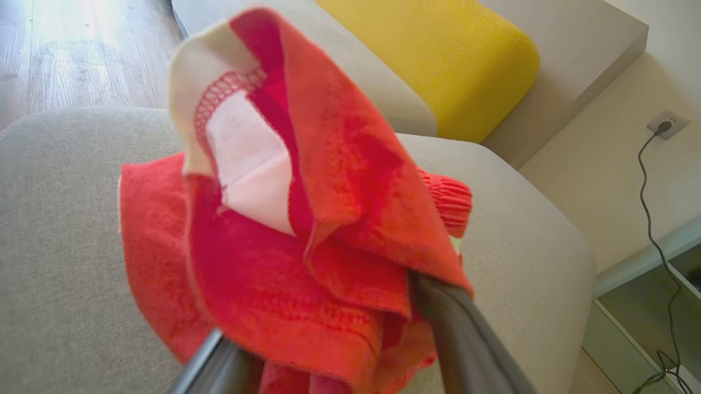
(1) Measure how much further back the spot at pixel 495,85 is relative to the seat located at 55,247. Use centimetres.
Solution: 61.0 centimeters.
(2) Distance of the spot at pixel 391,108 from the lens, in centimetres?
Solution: 62.8 centimeters.
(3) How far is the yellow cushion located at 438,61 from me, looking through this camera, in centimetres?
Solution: 85.0 centimeters.
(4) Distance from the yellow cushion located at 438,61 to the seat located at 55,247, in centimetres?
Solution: 94.9 centimeters.
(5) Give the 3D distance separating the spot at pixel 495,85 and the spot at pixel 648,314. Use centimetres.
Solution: 87.3 centimeters.
